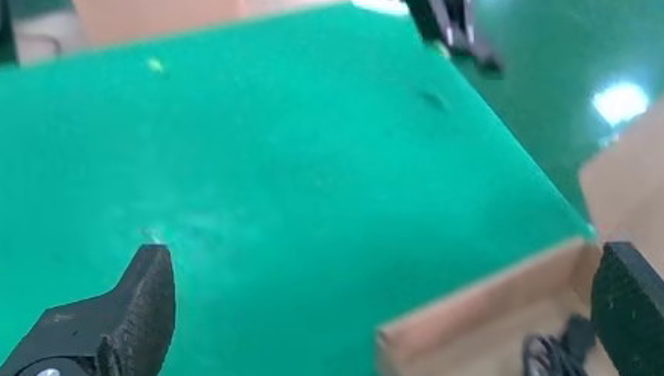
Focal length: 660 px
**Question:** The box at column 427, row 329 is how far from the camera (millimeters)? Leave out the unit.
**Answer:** 447

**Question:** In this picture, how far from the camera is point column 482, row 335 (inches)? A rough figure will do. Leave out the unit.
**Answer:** 19

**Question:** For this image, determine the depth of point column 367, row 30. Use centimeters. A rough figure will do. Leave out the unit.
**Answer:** 77

